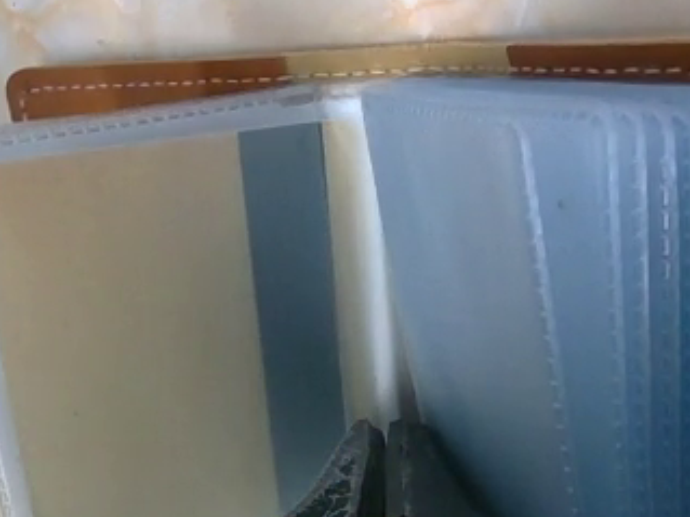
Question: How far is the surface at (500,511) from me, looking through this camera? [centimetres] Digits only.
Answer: 12

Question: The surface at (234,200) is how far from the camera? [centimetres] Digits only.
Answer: 14

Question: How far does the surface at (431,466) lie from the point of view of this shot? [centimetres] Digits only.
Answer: 12

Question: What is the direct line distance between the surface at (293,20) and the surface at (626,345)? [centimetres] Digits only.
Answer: 8

